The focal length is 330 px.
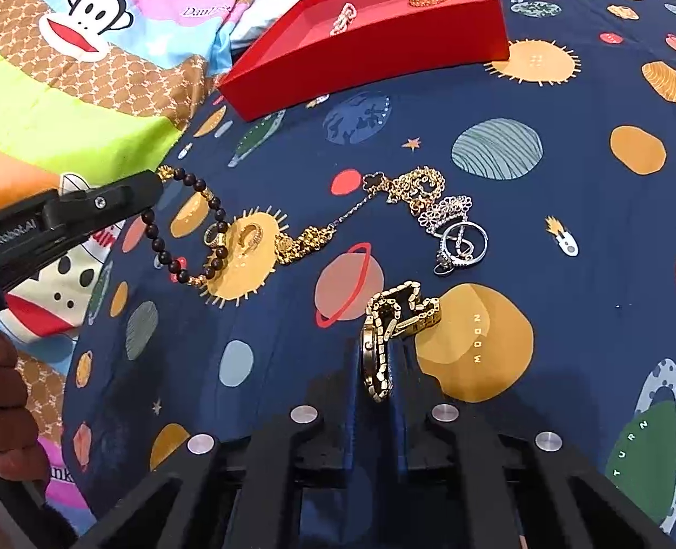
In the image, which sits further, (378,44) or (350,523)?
(378,44)

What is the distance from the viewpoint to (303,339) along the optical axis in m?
0.15

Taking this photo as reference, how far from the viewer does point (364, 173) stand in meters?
0.19

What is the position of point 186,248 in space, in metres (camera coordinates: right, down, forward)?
(-0.117, -0.019, 0.238)

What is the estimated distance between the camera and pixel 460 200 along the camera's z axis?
0.15m

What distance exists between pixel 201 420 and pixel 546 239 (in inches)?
7.56

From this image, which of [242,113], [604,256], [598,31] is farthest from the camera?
[242,113]

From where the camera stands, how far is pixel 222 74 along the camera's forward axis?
0.46 metres

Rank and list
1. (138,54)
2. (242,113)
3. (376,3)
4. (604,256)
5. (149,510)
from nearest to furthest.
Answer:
(149,510)
(604,256)
(242,113)
(376,3)
(138,54)

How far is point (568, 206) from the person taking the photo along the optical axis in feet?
0.39

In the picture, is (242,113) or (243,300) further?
(242,113)

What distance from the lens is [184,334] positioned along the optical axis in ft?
0.65

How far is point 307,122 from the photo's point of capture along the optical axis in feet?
0.79

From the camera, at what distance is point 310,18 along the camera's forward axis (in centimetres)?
36.6

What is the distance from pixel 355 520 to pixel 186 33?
0.70m

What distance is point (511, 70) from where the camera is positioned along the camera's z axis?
6.72 inches

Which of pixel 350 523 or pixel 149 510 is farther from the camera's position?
pixel 350 523

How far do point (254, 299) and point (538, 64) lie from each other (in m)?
0.24

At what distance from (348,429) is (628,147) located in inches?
7.10

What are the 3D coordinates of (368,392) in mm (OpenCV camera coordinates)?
(11, 44, 119)

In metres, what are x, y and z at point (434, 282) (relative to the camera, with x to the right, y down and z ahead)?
(0.040, 0.004, 0.137)

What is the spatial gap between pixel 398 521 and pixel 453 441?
6.6 cm

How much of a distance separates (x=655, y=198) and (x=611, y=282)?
0.05 m
